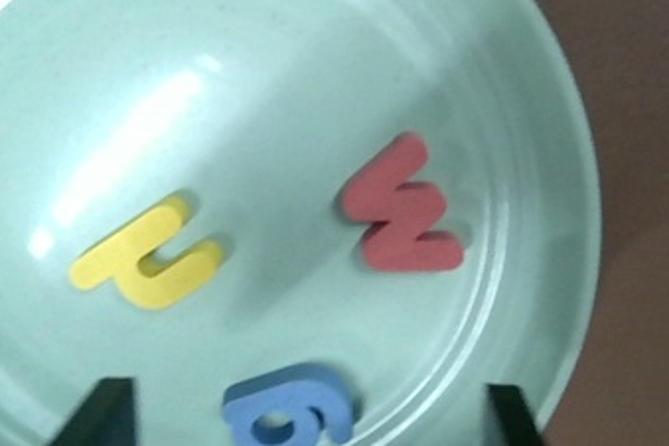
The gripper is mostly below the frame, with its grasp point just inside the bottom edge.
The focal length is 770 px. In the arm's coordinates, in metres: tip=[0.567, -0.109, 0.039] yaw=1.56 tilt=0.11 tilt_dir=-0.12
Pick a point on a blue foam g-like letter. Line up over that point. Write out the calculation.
Blue foam g-like letter: at (293, 413)
Where the gripper would land: (322, 347)
Offset right in the picture ≈ -0.009 m
Offset up in the picture ≈ -0.017 m
Picture right, in the arm's axes = (cos(yaw), sin(yaw)) = (cos(1.56), sin(1.56)) = (0.011, 1.000)
Picture up, in the arm's axes = (-sin(yaw), cos(yaw)) = (-1.000, 0.011)
Move = offset right · picture right + offset up · picture up = -0.009 · (0.011, 1.000) + (-0.017) · (-1.000, 0.011) = (0.017, -0.009) m
Target = tip + move = (0.567, -0.109) + (0.017, -0.009) = (0.584, -0.118) m
Distance to move = √(0.017² + (-0.009)²) = 0.019 m
Lined up already (within 0.02 m)? 0.019 < 0.02, so yes
